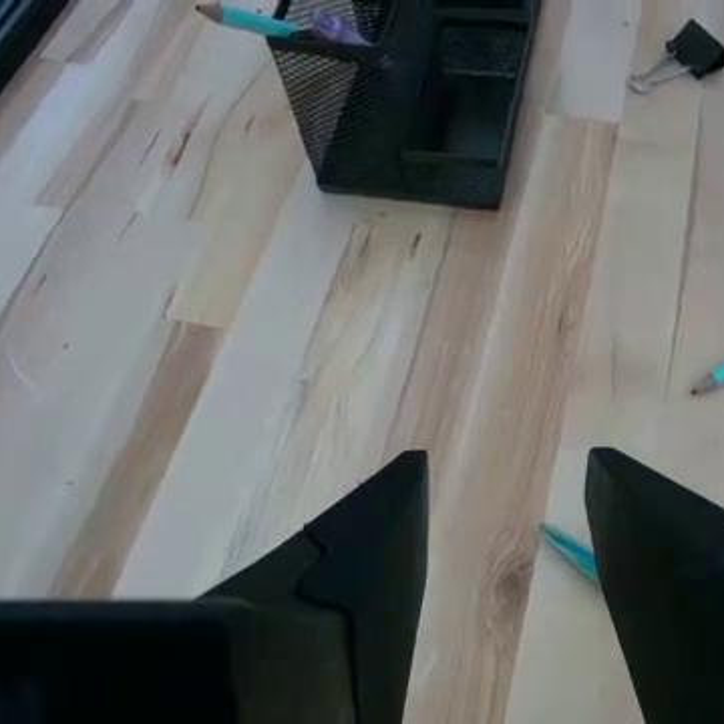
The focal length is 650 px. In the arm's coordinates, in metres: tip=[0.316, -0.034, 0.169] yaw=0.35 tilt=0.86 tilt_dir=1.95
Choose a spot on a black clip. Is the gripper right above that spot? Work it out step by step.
Black clip: pixel (696, 51)
Where the gripper would land: (493, 629)
Gap right in the picture ≈ 0.131 m
Gap up in the picture ≈ 0.319 m
Picture right, in the arm's axes = (cos(yaw), sin(yaw)) = (cos(0.35), sin(0.35)) = (0.939, 0.343)
Picture up, in the arm's axes = (-sin(yaw), cos(yaw)) = (-0.343, 0.939)
Move = gap right × picture right + gap up × picture up = 0.131 × (0.939, 0.343) + 0.319 × (-0.343, 0.939) = (0.014, 0.344) m
Target = tip + move = (0.316, -0.034) + (0.014, 0.344) = (0.330, 0.310) m
Distance to move = √(0.014² + 0.344²) = 0.344 m
Lined up (within 0.02 m)? 0.344 ≥ 0.02, so no
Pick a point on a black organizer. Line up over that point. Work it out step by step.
Black organizer: pixel (405, 103)
Where the gripper would land: (493, 629)
Gap right in the picture ≈ -0.038 m
Gap up in the picture ≈ 0.240 m
Picture right, in the arm's axes = (cos(yaw), sin(yaw)) = (cos(0.35), sin(0.35)) = (0.939, 0.343)
Picture up, in the arm's axes = (-sin(yaw), cos(yaw)) = (-0.343, 0.939)
Move = gap right × picture right + gap up × picture up = -0.038 × (0.939, 0.343) + 0.240 × (-0.343, 0.939) = (-0.118, 0.212) m
Target = tip + move = (0.316, -0.034) + (-0.118, 0.212) = (0.198, 0.178) m
Distance to move = √((-0.118)² + 0.212²) = 0.243 m
Lined up before moving (within 0.02 m)? 0.243 ≥ 0.02, so no
